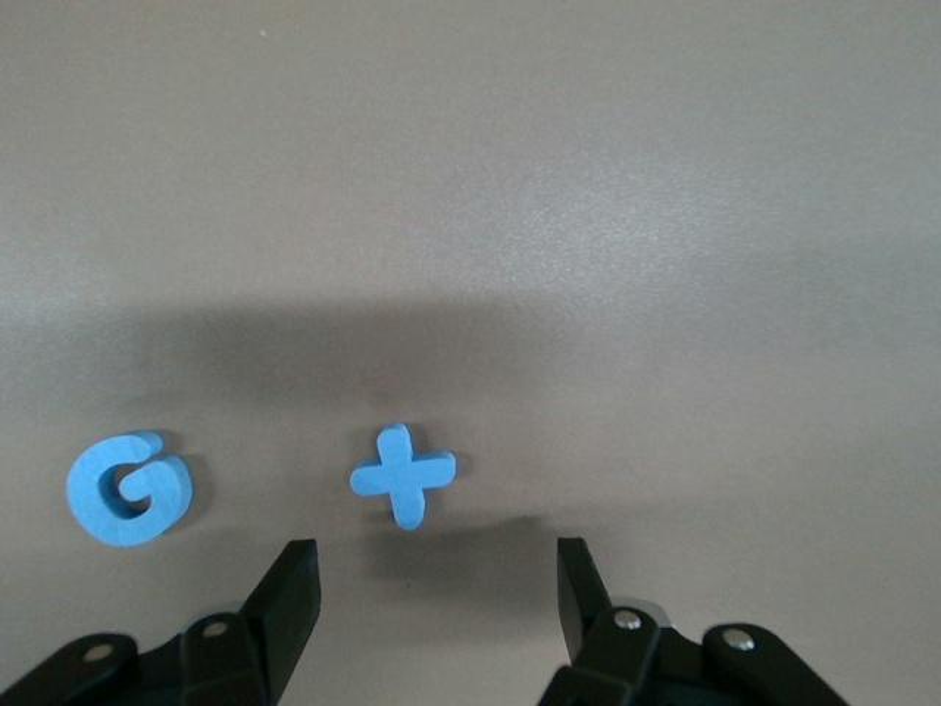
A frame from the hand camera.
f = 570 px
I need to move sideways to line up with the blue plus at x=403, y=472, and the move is 0.4 inches to the left.
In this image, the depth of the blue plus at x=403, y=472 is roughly 6.4 inches.
